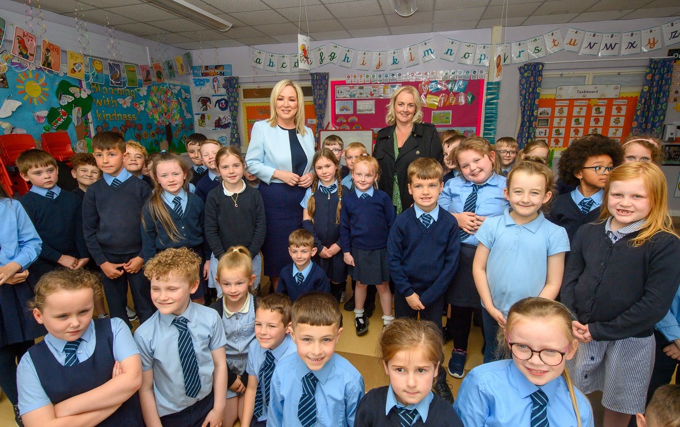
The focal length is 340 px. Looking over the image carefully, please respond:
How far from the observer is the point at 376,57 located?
18.7 feet

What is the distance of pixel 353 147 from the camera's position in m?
2.67

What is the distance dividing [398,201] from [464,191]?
0.61 metres

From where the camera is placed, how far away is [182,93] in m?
6.27

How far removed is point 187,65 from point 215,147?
181 inches

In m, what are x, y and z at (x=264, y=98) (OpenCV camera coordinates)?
(-1.41, -2.14, 6.32)

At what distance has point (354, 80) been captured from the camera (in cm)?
588

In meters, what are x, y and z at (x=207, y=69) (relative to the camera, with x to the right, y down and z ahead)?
(-2.48, -2.71, 6.39)

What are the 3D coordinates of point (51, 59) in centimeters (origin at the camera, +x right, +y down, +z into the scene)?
(-338, -180, 397)

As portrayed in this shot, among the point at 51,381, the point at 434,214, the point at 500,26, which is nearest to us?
the point at 51,381

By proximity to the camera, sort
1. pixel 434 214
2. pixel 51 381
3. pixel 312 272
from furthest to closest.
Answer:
pixel 312 272 > pixel 434 214 > pixel 51 381

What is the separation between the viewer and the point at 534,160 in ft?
6.19

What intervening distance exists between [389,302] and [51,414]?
1.84m

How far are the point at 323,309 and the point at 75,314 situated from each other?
2.89 ft

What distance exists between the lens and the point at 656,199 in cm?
125

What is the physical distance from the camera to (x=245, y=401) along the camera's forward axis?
5.13ft

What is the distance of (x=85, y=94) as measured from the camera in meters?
4.39

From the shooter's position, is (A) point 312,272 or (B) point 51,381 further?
(A) point 312,272

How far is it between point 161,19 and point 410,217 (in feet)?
15.0

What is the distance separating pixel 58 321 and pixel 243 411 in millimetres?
854

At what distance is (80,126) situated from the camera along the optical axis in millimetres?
4344

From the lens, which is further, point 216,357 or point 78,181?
point 78,181
